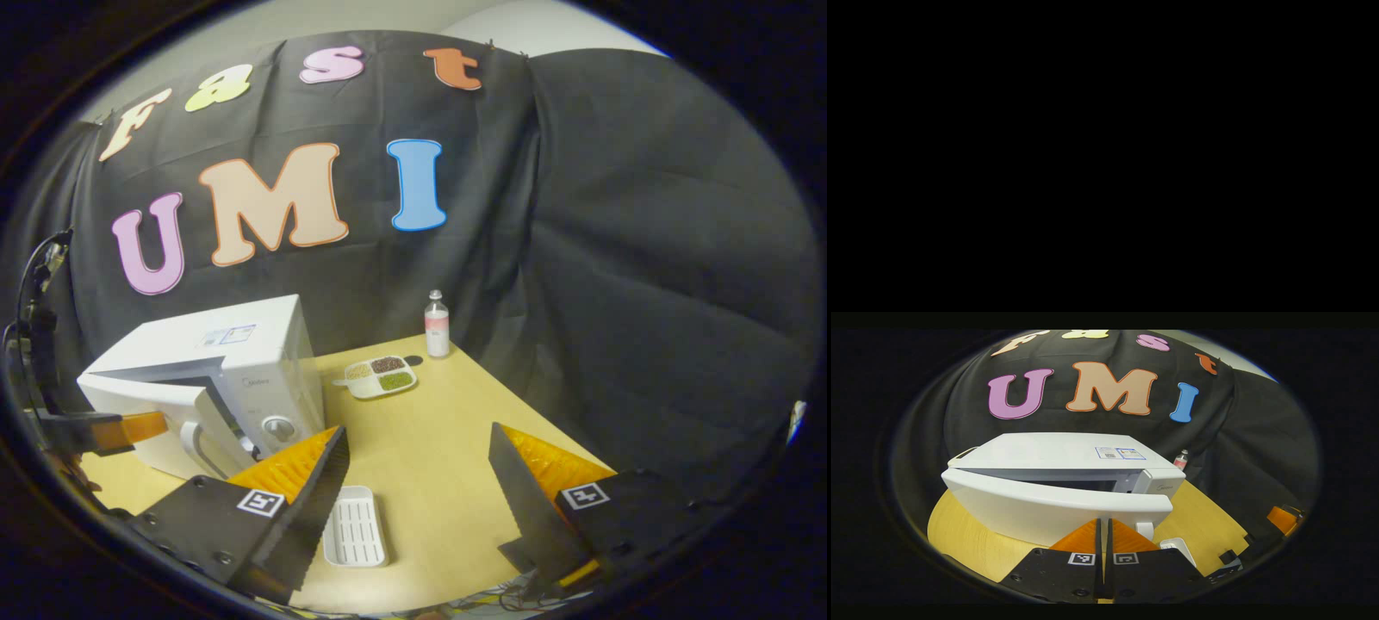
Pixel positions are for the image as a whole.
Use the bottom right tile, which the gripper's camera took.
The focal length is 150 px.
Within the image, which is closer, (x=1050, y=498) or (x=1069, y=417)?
(x=1050, y=498)

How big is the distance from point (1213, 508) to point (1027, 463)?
0.663m

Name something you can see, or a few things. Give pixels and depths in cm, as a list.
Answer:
- microwave oven (1060, 454): 22.7 cm

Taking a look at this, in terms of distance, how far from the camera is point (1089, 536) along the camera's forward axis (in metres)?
0.101

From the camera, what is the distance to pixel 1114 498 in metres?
0.145

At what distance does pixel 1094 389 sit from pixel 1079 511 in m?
0.534

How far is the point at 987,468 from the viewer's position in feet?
0.496

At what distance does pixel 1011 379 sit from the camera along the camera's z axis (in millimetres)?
393

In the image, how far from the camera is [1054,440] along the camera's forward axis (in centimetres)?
28.9

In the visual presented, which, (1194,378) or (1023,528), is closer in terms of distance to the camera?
(1023,528)

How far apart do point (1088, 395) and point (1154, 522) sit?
538 mm

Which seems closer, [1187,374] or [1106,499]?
[1106,499]

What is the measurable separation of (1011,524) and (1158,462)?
27.4cm

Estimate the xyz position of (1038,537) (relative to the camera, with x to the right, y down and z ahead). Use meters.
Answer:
(-0.103, 0.124, 0.176)

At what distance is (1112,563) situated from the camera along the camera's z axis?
0.064 m

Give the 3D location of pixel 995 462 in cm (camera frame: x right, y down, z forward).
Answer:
(-16.5, -0.8, 16.9)

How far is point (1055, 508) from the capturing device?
0.130 metres

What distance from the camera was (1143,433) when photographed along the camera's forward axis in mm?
641
